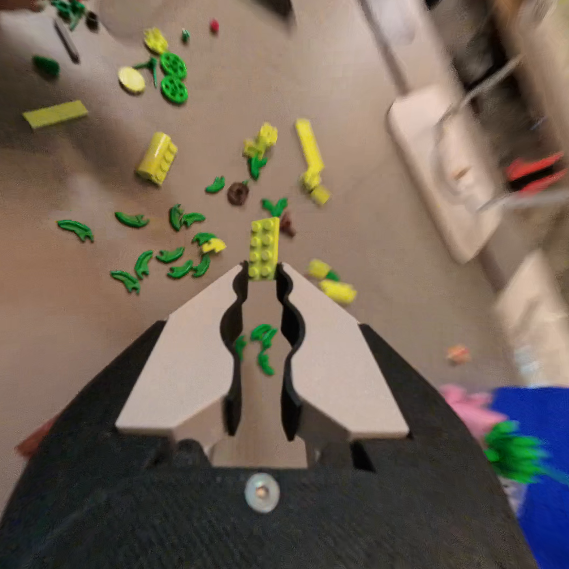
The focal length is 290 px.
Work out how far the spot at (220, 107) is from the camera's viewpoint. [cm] ~23 centimeters
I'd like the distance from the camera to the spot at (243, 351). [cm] ~20 centimeters
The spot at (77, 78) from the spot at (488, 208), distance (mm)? ~521 millimeters
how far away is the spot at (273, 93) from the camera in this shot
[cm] ~26 centimeters
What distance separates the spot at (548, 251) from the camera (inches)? ~106 inches
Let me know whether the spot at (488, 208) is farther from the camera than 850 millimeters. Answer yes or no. no
